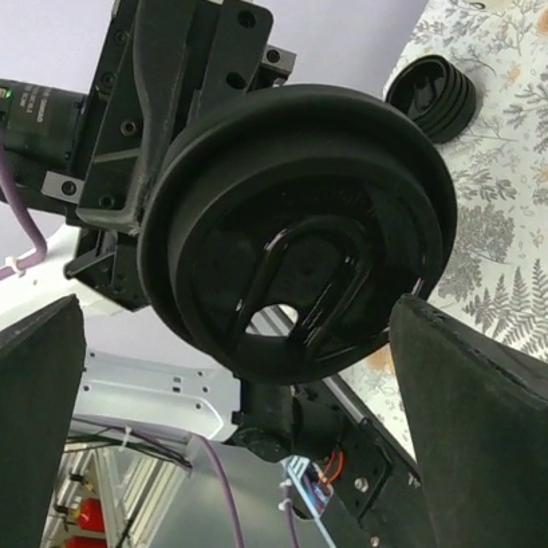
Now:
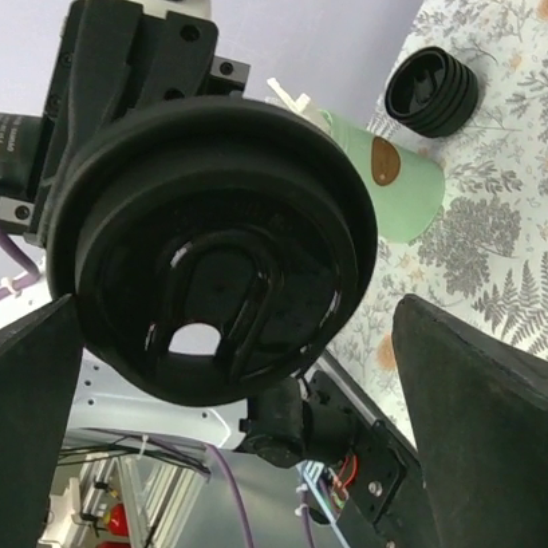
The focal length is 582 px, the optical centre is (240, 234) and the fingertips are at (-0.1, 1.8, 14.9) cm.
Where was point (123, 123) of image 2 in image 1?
[227, 105]
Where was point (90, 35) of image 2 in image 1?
[150, 14]
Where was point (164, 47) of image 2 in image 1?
[222, 31]
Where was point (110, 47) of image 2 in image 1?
[170, 28]
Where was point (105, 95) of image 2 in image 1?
[171, 75]
